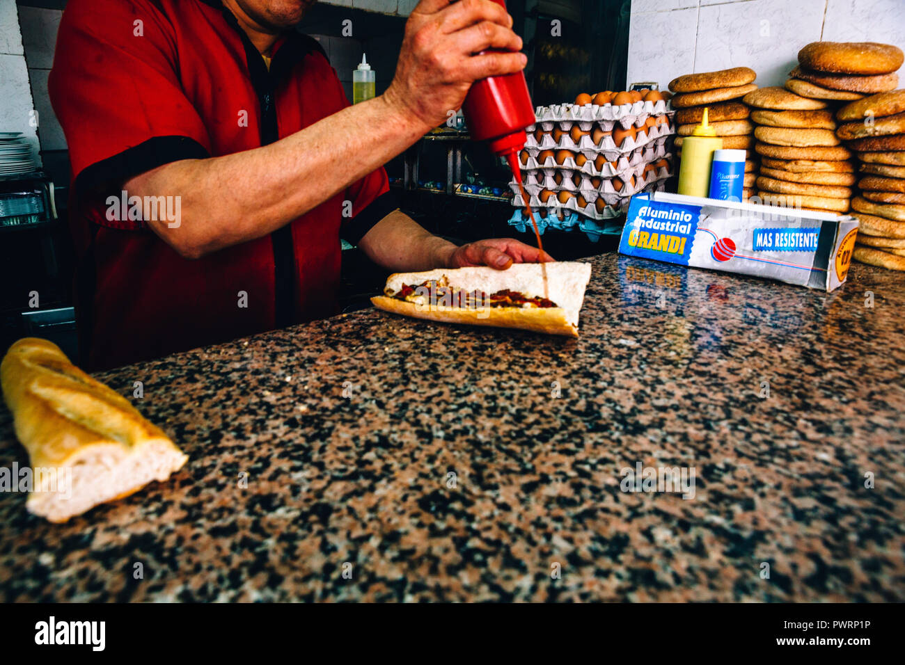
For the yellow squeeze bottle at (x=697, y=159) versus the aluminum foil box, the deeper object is the yellow squeeze bottle.
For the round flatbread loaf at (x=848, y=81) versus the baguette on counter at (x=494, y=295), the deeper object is the round flatbread loaf.
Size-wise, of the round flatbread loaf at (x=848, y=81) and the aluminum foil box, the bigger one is the aluminum foil box.
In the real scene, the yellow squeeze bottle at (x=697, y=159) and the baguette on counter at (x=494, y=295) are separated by 0.522 m, point to point.
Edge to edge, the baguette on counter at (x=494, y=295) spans 0.068 m.
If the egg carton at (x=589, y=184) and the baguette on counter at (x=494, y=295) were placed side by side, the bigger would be the egg carton.
